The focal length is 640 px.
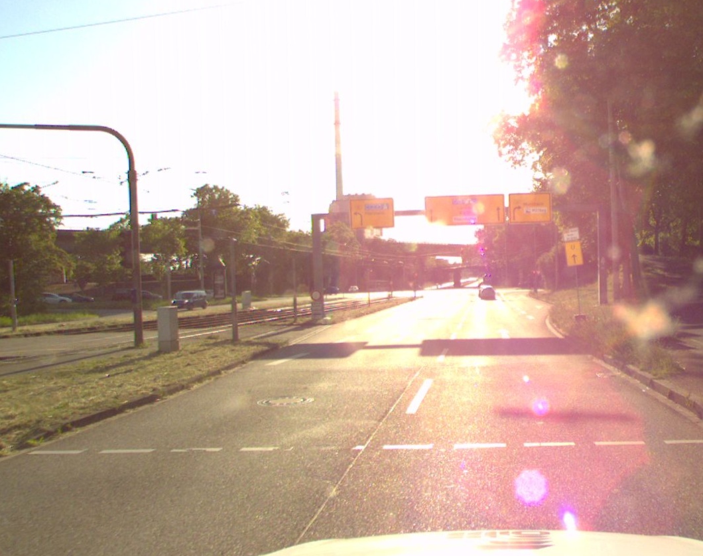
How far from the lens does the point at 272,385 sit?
11.1m

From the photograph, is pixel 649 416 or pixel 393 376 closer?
pixel 649 416

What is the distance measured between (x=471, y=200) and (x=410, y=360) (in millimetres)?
22800

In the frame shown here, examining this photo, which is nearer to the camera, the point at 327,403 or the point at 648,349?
the point at 327,403

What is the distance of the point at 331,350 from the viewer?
17.9 metres

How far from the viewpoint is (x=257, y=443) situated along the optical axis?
680 cm

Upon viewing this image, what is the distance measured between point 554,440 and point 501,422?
3.42ft

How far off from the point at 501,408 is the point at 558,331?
14.8m

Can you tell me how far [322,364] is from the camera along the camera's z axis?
46.7 feet

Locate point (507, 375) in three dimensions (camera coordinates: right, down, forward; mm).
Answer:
(2810, 1684, 10959)

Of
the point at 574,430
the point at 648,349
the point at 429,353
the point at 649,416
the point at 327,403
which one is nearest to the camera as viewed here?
the point at 574,430

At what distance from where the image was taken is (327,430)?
23.8ft

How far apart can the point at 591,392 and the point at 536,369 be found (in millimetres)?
2894

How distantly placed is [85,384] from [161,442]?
218 inches

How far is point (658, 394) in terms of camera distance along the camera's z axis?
821 centimetres

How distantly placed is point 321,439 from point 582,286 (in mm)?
66660

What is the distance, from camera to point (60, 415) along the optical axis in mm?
8581

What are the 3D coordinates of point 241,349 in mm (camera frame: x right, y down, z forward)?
(-2600, 1865, 17715)

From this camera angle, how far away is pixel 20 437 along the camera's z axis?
7.66m

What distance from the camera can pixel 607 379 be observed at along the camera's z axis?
10.00 meters

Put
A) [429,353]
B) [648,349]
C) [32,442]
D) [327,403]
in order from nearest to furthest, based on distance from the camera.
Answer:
[32,442], [327,403], [648,349], [429,353]

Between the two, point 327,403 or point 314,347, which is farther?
point 314,347

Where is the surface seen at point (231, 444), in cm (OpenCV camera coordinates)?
(-111, 166, 685)
